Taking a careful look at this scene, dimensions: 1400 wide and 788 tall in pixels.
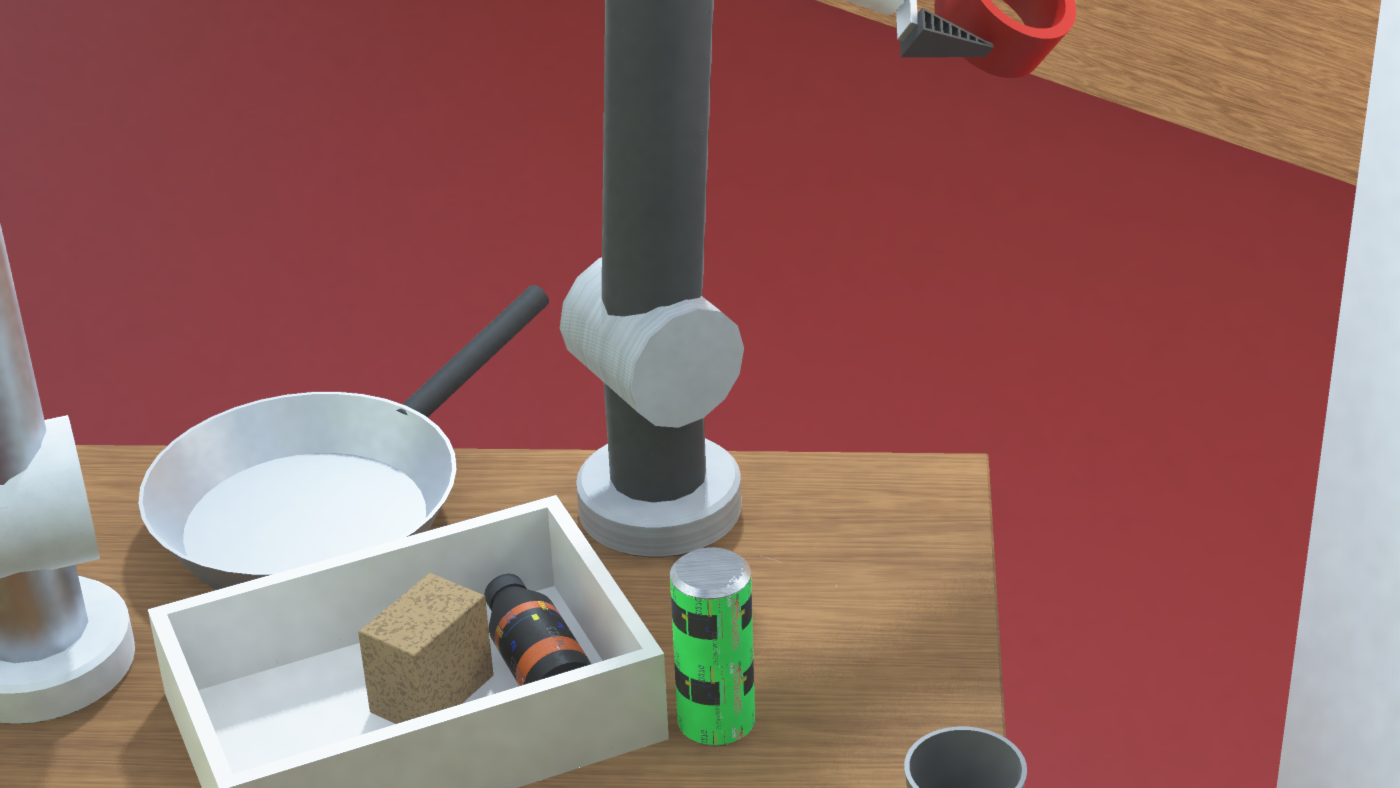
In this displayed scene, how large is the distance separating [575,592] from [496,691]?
3.76 inches

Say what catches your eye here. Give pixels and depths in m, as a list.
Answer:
- box (426, 650): 1.587 m
- bottle (530, 632): 1.630 m

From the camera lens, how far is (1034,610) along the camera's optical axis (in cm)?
310.5

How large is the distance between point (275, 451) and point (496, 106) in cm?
256.4

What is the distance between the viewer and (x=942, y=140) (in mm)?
4224

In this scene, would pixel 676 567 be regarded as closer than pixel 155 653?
Yes

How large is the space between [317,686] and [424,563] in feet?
0.374

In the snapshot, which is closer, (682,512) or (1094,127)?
(682,512)

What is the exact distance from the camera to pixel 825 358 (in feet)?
11.925

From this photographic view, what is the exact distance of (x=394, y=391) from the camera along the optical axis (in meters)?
3.598

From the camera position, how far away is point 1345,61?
12.940ft

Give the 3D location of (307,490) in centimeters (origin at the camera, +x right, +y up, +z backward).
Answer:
(-30.8, -7.6, -186.4)

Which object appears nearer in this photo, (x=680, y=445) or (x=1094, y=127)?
(x=680, y=445)

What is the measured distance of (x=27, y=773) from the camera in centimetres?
160.5

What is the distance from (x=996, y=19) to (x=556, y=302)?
212.3 centimetres

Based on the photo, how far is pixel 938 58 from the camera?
450.6 cm

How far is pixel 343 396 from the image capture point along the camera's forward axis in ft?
6.241

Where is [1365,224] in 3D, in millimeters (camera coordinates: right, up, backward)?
(480, 122, -1711)
